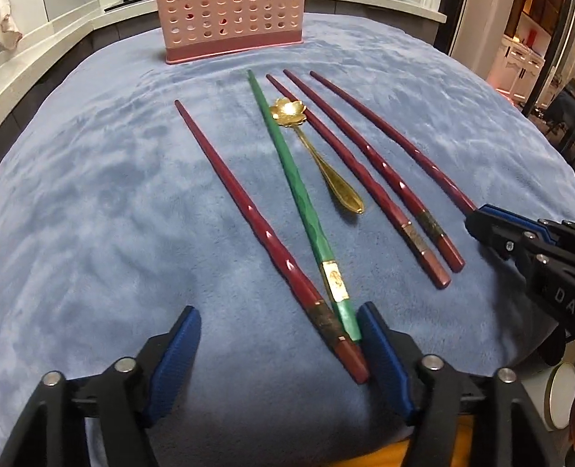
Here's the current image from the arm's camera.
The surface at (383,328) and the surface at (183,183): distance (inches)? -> 5.1
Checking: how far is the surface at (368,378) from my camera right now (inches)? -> 3.9
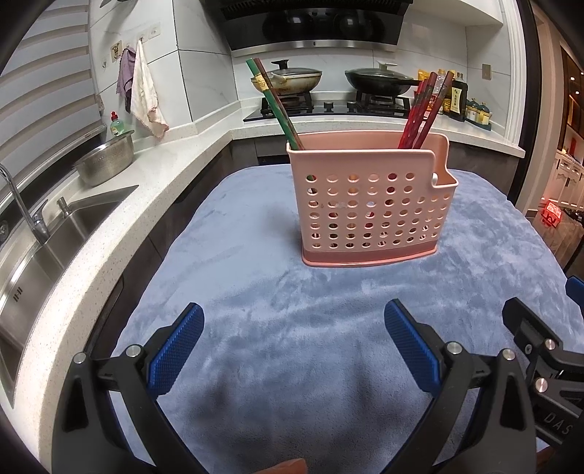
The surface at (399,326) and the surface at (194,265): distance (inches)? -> 10.9
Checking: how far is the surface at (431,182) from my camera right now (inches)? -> 7.3
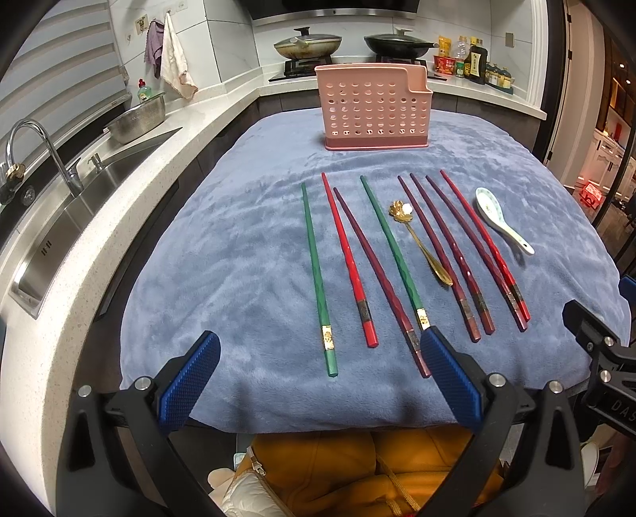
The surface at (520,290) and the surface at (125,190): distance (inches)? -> 22.9
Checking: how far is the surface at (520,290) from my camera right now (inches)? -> 7.1
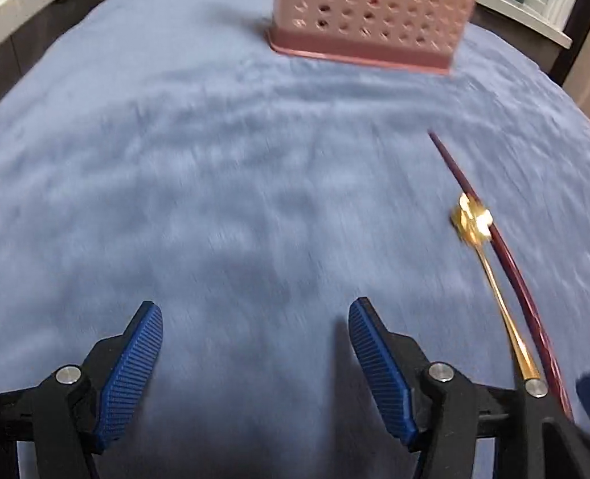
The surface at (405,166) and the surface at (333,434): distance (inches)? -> 5.9
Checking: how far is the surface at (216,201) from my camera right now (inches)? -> 6.1
